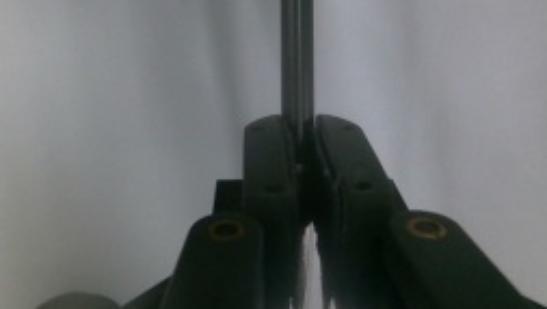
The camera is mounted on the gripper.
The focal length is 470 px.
What depth would a depth sensor at the camera report for the stick @ 295,31?

9.1 cm

Estimate depth: the spot at 126,279.

18.7 cm

Depth reading at the spot at 537,130?

18.7 cm

How much distance separates the camera from the spot at 522,251?

18.5 cm

Give an estimate of the distance between the stick @ 295,31 and the spot at 78,251.

14.1 cm

From the camera, how far is the spot at 78,251?

18.7 cm

What's the distance from my viewpoint to the spot at 33,117?

18.9 cm

